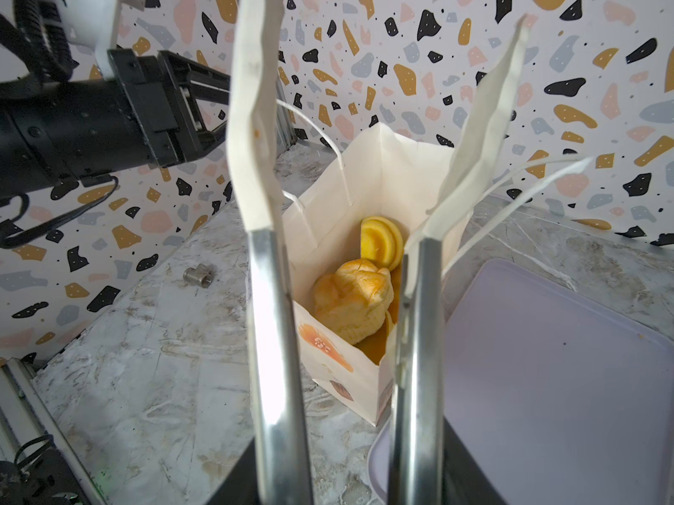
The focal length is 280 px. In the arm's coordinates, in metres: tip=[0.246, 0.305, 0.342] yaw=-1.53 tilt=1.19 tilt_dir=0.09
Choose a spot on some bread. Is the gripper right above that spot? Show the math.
Bread: at (353, 298)
Spot straight below the gripper: (389, 486)
Offset right in the image ≈ -0.017 m
Offset up in the image ≈ 0.124 m
Image right, in the arm's axes = (cos(yaw), sin(yaw)) = (cos(-1.53), sin(-1.53)) = (0.041, -0.999)
Image up, in the arm's axes = (-sin(yaw), cos(yaw)) = (0.999, 0.041)
Move = offset right · image right + offset up · image up = -0.017 · (0.041, -0.999) + 0.124 · (0.999, 0.041) = (0.123, 0.022) m
Target = tip + move = (0.246, 0.305) + (0.123, 0.022) = (0.369, 0.327) m
Length of the move = √(0.123² + 0.022²) = 0.125 m
Lined up (within 0.02 m)? 0.125 ≥ 0.02, so no
